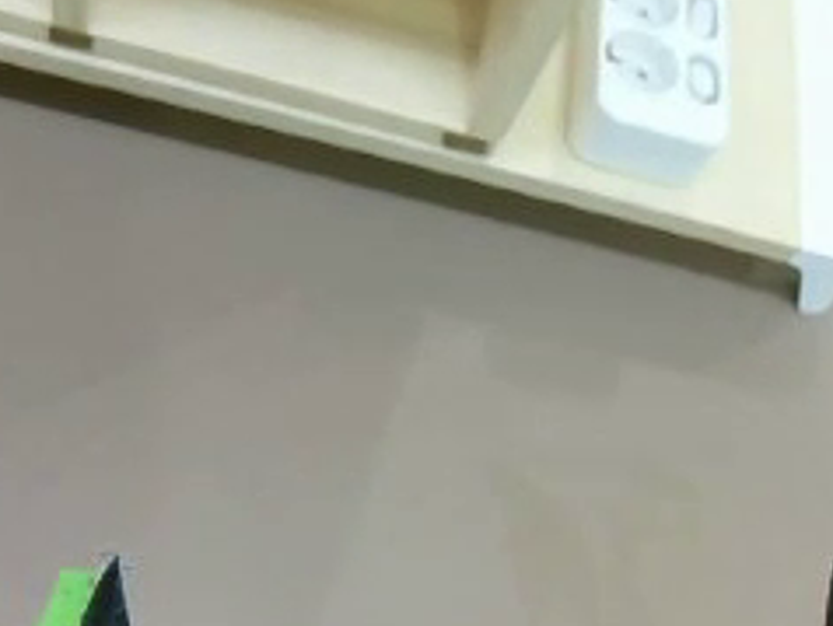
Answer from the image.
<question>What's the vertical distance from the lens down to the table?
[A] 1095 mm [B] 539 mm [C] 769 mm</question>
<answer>[B] 539 mm</answer>
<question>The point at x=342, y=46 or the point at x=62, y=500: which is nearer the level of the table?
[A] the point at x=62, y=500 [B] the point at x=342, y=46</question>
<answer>[A] the point at x=62, y=500</answer>
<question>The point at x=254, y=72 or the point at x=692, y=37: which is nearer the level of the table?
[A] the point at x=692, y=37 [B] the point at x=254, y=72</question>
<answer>[B] the point at x=254, y=72</answer>
